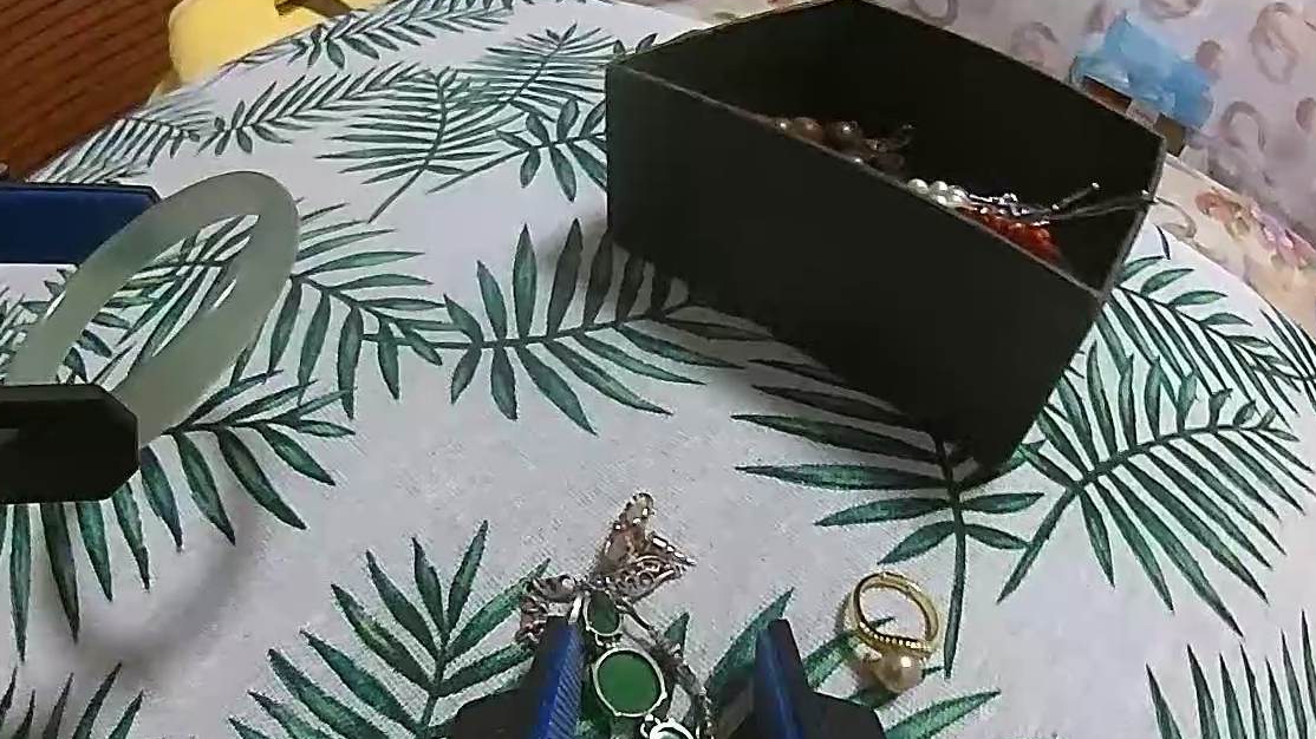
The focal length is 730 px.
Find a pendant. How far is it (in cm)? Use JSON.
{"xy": [631, 654], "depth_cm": 12.8}
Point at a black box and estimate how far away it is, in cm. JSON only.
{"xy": [838, 282], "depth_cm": 15.8}
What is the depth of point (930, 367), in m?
0.155
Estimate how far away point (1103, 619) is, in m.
0.139
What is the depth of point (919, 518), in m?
0.153
